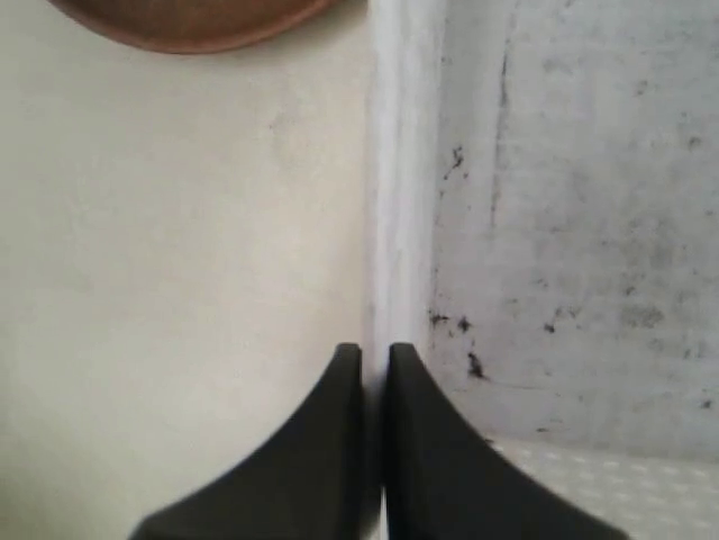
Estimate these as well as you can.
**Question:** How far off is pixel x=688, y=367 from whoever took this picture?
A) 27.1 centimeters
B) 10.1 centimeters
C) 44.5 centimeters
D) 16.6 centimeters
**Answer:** D) 16.6 centimeters

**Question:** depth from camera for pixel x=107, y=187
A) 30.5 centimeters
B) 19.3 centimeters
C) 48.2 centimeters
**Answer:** B) 19.3 centimeters

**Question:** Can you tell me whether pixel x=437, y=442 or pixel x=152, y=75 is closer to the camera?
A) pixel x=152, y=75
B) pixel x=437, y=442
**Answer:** B) pixel x=437, y=442

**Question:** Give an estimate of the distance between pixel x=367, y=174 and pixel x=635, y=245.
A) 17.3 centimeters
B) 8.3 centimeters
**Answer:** B) 8.3 centimeters

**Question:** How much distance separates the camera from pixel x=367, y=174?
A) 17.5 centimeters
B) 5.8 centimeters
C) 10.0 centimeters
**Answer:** A) 17.5 centimeters

